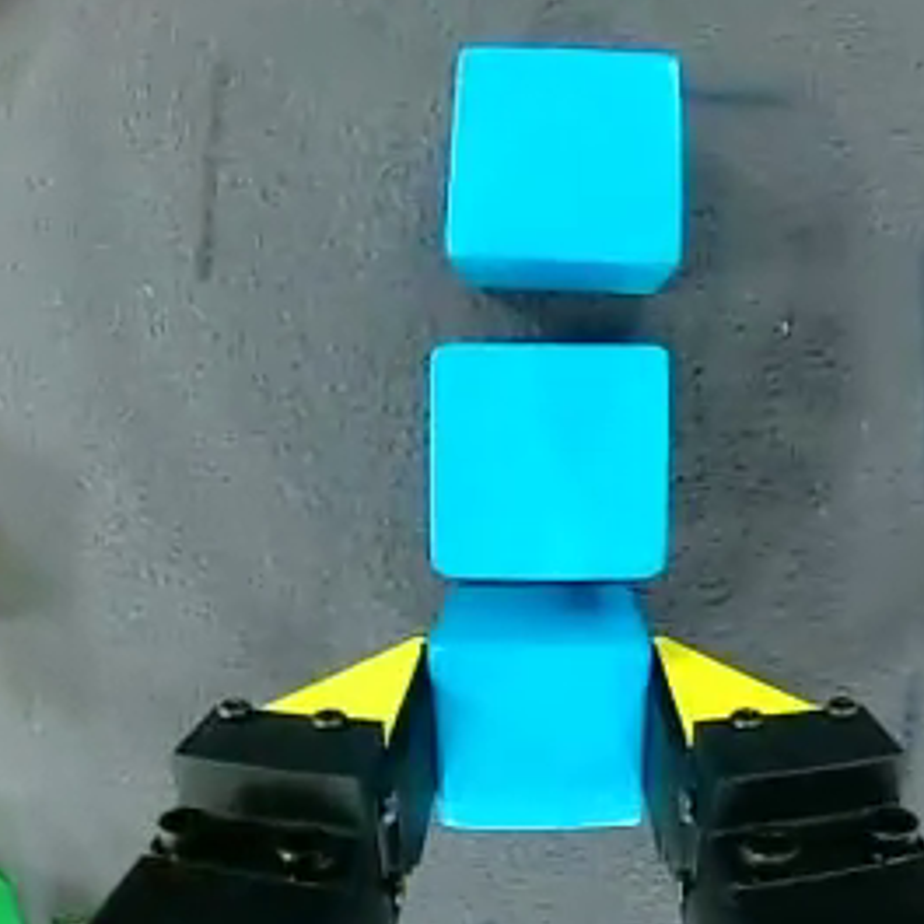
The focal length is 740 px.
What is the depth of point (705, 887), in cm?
6.1
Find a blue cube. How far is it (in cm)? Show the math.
Location: (568, 134)
Edges: (451, 166), (679, 174)
Span in pixels = sqrt((679 - 451)^2 + (174 - 166)^2) = 228 px
Real span ≈ 2.9 cm
Distance = focal length * real span / span in pixels = 740 * 2.9 / 228 = 9.4 cm
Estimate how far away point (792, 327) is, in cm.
12.2
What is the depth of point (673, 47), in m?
0.122
